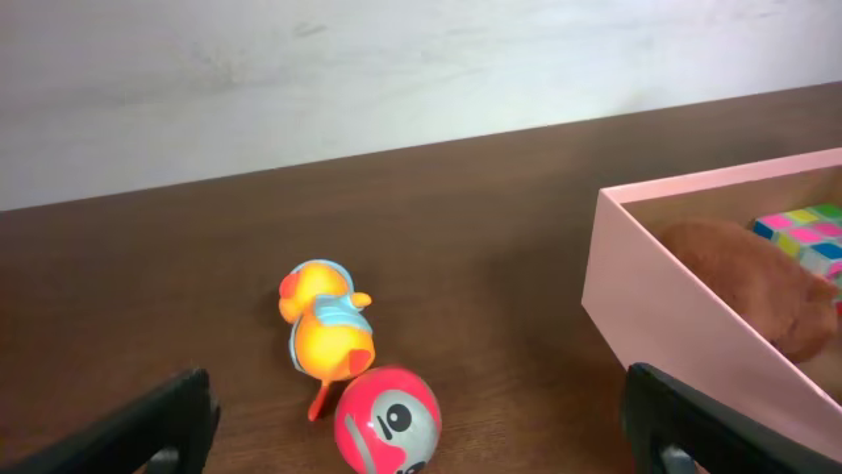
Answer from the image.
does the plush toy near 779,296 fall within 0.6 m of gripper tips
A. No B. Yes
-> B.
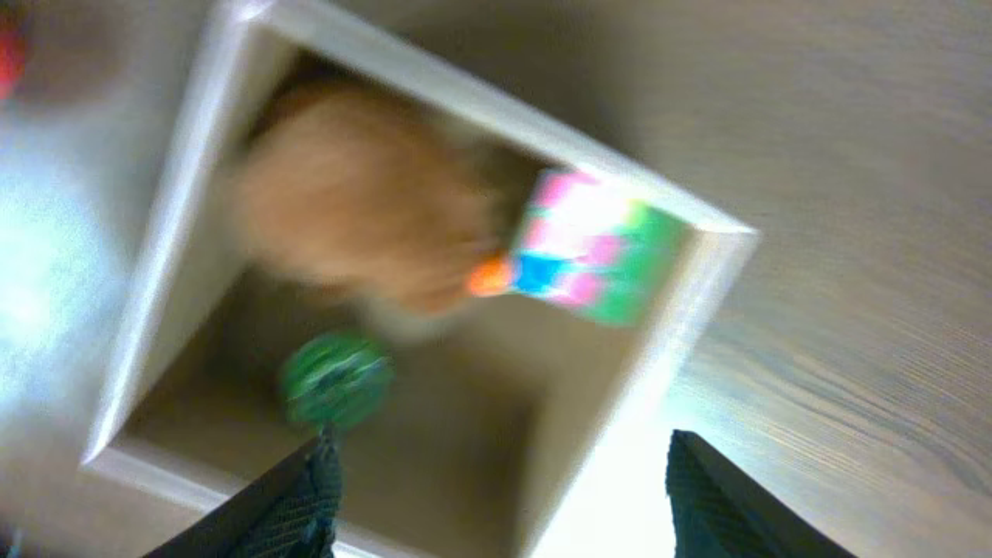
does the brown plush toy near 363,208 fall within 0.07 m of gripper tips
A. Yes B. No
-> B.
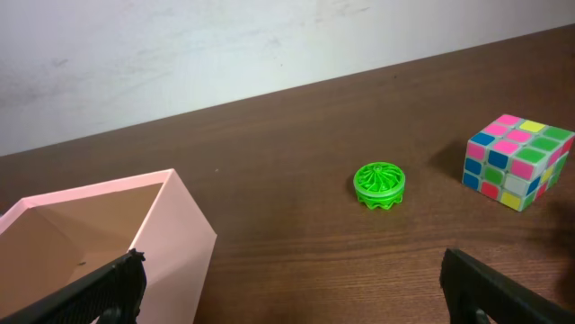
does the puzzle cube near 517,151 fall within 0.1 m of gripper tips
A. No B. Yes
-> A.
